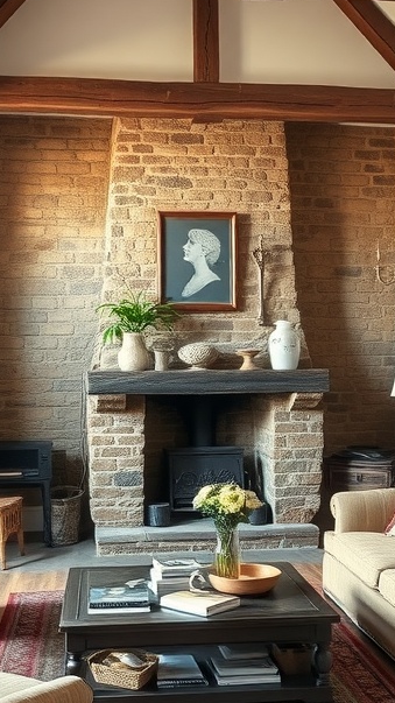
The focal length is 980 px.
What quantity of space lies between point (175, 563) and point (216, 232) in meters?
3.76

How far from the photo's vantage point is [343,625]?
17.4ft

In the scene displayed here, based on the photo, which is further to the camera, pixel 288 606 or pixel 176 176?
pixel 176 176

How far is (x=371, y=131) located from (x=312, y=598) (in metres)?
5.51

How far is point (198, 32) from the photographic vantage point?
23.6 feet

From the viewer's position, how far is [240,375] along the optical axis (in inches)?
291

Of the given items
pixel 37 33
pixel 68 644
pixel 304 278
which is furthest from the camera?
pixel 304 278

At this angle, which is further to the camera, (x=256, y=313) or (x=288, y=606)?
(x=256, y=313)

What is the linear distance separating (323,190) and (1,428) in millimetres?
3494

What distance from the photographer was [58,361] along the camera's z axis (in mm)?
8363

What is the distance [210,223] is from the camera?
786 centimetres

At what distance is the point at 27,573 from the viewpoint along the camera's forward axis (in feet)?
22.4

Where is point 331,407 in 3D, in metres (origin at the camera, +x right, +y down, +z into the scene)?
(1.20, 0.50, 8.74)

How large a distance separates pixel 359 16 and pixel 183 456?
365cm

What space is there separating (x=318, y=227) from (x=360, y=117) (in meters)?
1.48

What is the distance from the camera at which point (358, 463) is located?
7.98 m

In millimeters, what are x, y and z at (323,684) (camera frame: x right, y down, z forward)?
(531, 1403, 4126)

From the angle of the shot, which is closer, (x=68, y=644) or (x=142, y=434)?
(x=68, y=644)

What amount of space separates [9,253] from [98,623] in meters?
4.88

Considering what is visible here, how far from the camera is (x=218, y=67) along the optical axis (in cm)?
725

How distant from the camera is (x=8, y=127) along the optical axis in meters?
8.30

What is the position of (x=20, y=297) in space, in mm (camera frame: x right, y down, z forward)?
(-1496, -455, 8335)

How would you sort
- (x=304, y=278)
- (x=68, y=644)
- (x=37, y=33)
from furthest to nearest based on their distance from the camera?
(x=304, y=278) > (x=37, y=33) > (x=68, y=644)
